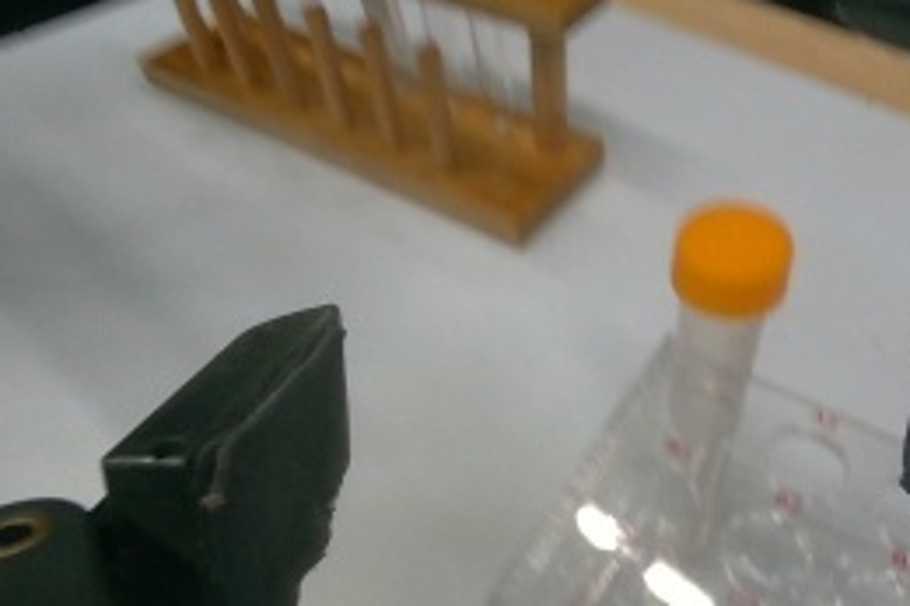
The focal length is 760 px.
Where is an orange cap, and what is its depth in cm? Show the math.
Pixel: (736, 250)
Edge pixels: (673, 260), (789, 260)
Span in pixels = 789 − 673 = 116 px
Physical span ≈ 2.0 cm
Depth = focal length × physical span ÷ span in pixels = 760 × 2.0 ÷ 116 = 13.1 cm
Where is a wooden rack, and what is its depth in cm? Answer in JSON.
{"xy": [488, 162], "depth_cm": 32.5}
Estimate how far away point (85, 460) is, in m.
0.245
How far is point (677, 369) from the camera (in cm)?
16.5
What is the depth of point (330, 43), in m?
0.312
